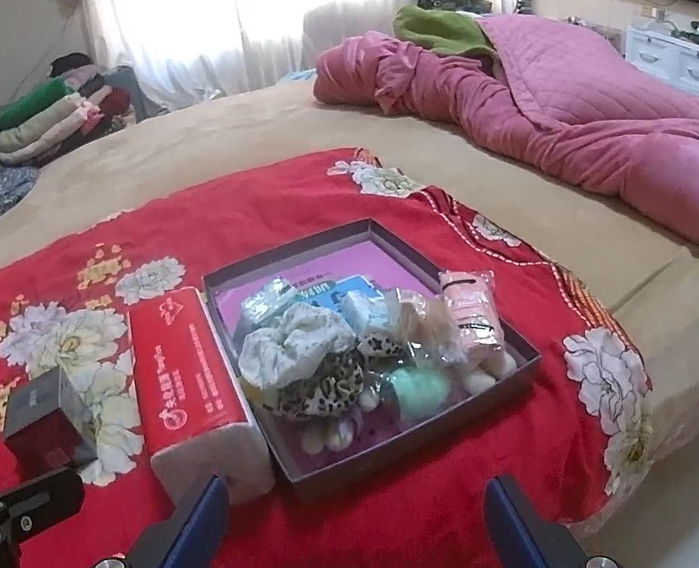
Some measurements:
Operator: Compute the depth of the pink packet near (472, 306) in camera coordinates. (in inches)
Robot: 14.1 inches
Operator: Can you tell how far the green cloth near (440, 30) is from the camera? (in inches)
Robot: 43.2 inches
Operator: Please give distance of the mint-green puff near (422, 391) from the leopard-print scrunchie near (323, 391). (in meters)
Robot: 0.073 meters
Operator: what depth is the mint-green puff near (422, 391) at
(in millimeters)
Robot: 305 millimeters
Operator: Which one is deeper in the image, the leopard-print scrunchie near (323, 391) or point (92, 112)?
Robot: Point (92, 112)
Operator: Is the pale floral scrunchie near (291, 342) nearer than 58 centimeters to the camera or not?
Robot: Yes
